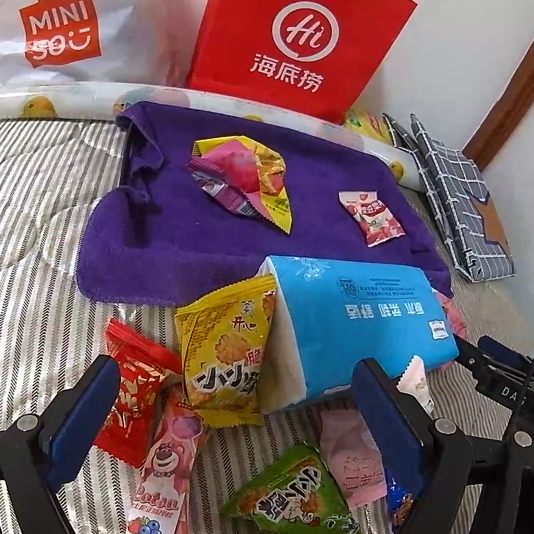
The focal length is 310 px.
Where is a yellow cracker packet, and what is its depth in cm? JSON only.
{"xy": [223, 331], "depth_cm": 16.1}
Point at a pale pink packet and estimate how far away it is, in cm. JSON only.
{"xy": [349, 451], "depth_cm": 16.6}
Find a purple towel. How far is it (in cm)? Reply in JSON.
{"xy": [184, 260], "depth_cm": 18.5}
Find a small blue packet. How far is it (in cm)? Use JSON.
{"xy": [338, 312], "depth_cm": 17.1}
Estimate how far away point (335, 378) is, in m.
0.149
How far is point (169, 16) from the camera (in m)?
0.287
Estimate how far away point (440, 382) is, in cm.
24.8
